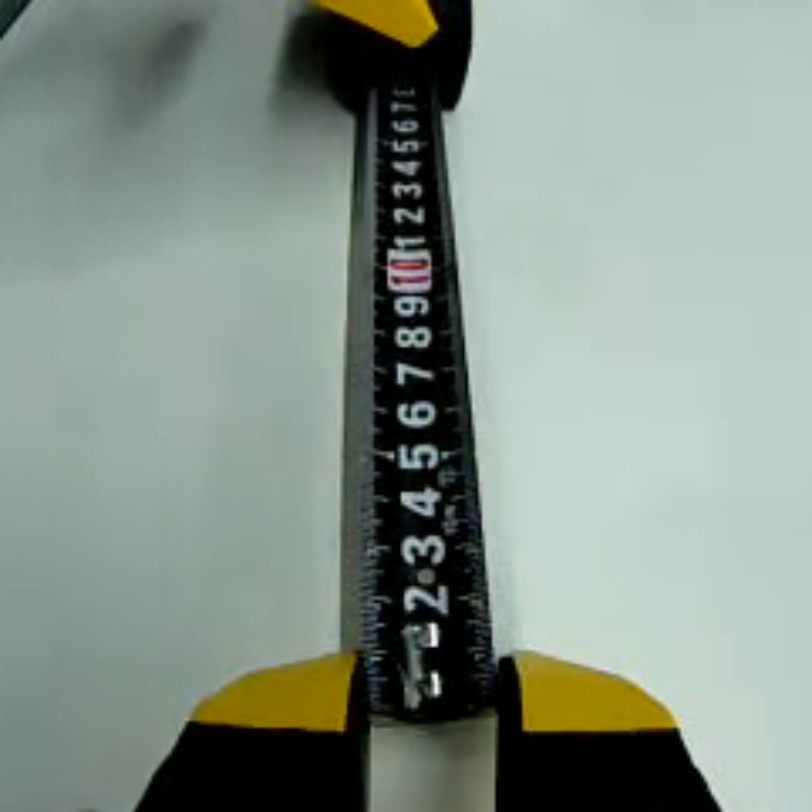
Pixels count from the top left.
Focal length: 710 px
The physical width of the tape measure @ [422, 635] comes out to 2.5 cm.
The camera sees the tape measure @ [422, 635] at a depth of 11.3 cm.
